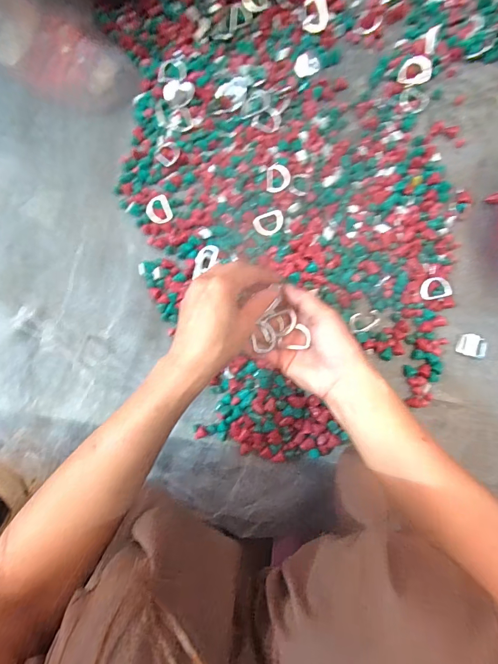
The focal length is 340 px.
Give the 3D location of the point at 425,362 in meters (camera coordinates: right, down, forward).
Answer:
(0.220, 0.038, 0.425)

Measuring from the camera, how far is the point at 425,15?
427mm

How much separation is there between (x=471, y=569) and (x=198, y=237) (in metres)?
0.417

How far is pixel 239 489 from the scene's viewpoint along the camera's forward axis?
0.419 m

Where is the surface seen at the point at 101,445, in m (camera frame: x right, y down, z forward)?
(-0.110, 0.085, 0.255)

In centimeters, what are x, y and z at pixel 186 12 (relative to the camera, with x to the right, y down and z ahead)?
(-8.3, -42.4, 45.3)

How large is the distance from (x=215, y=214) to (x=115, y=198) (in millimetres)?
135

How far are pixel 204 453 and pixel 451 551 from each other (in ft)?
0.901

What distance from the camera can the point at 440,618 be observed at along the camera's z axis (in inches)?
6.16

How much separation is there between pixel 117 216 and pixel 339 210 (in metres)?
0.289

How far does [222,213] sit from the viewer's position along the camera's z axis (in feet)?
1.462

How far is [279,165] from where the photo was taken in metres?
0.429

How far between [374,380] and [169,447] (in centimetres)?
28.2

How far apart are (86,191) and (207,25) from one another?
0.903ft

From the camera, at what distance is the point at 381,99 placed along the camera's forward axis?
0.436 metres

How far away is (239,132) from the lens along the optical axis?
45.3 cm

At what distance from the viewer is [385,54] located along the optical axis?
0.442m

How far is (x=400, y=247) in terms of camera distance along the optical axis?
0.420 m
